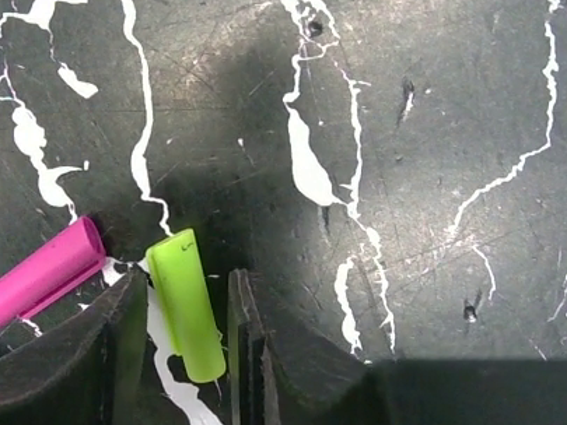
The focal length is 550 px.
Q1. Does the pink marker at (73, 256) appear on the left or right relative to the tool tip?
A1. Left

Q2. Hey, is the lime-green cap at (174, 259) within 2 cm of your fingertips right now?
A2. Yes

